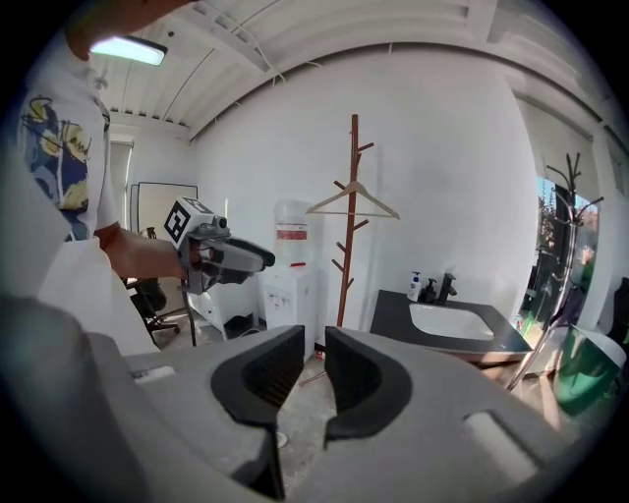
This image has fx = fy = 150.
the spot at 308,128 observed depth: 94cm
the spot at 264,127/the spot at 428,150 closer to camera: the spot at 428,150
deeper object, the spot at 339,257 vs the spot at 411,194: the spot at 339,257
the spot at 380,269 to the spot at 339,257 dist: 29cm
which farther the spot at 364,347 vs the spot at 380,269: the spot at 380,269
